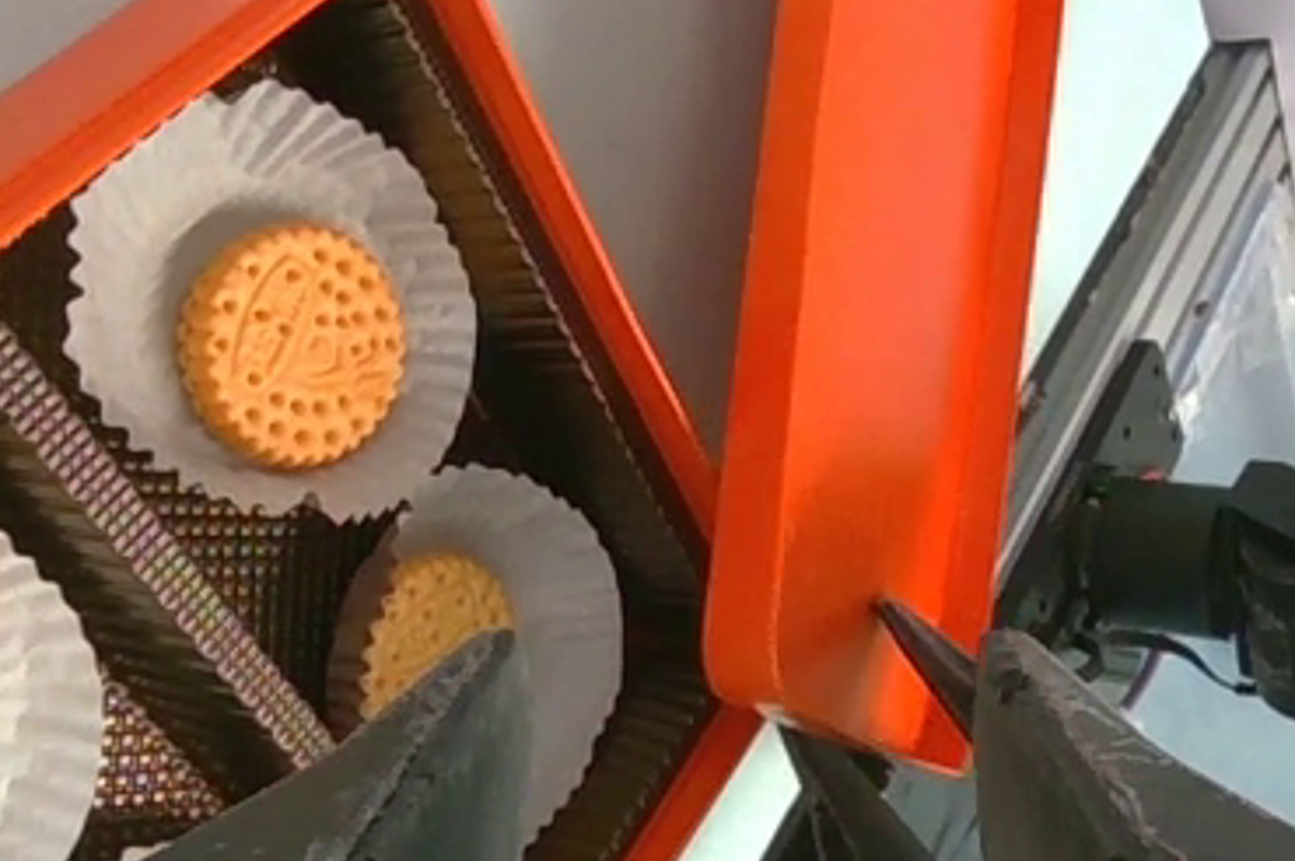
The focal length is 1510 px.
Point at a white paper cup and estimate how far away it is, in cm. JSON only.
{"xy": [257, 159], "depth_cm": 28.6}
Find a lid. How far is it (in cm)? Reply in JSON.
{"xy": [862, 470], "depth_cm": 42.0}
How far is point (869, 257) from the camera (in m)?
0.417
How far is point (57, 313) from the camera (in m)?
0.251
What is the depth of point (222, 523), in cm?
29.4
